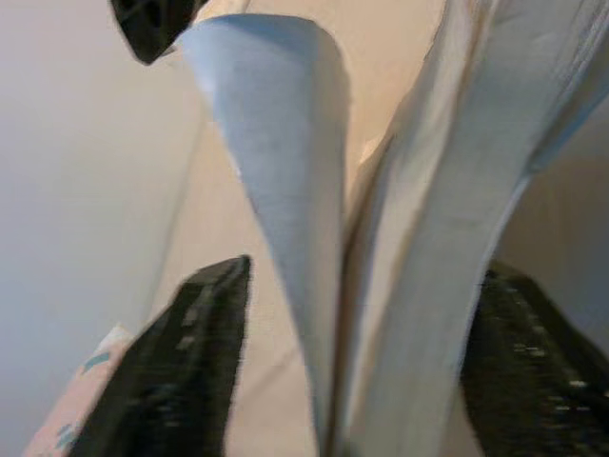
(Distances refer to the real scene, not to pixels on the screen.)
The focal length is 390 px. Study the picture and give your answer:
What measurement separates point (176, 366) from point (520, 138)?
73 mm

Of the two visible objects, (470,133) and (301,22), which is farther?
(301,22)

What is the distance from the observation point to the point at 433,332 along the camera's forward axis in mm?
73

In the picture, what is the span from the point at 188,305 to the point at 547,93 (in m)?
0.077

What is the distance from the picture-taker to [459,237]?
73 millimetres

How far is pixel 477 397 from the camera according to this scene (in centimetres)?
7.3

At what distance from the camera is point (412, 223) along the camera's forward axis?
0.074m

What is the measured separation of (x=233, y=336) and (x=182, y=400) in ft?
0.066

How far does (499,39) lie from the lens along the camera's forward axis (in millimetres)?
67

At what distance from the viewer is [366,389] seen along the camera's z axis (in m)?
0.070

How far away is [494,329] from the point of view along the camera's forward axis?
70mm

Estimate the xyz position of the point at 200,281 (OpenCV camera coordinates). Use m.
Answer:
(-0.023, 0.011, 0.083)

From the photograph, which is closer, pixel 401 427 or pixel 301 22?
pixel 401 427

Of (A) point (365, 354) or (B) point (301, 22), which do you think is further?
(B) point (301, 22)

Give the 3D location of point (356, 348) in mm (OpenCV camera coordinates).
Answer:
(10, 23, 73)

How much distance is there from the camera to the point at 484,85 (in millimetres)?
69
